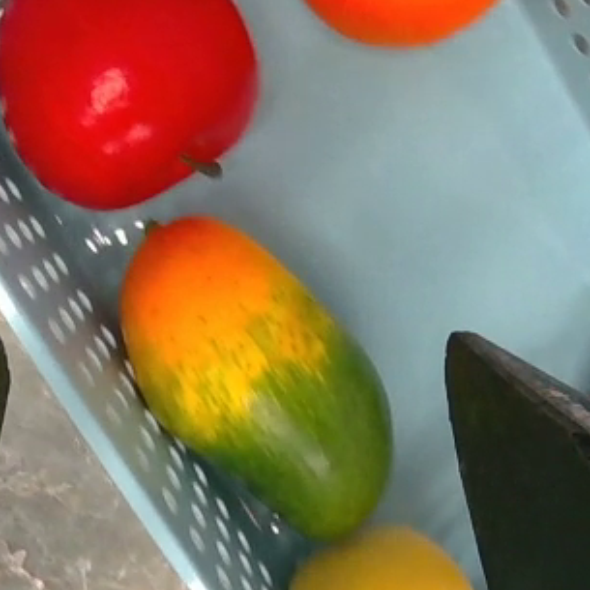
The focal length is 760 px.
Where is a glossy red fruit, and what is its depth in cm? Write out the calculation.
Location: (126, 57)
Edge pixels: (7, 118), (240, 18)
Size in pixels = √((240 - 7)² + (118 - 18)²) = 254 px
True size ≈ 7.1 cm
Distance from the camera = focal length × true size / size in pixels = 760 × 7.1 / 254 = 21.2 cm
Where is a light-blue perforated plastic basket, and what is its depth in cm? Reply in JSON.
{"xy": [577, 182], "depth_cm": 28.3}
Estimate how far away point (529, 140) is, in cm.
28.1
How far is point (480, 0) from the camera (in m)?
0.223
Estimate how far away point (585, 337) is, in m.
0.292
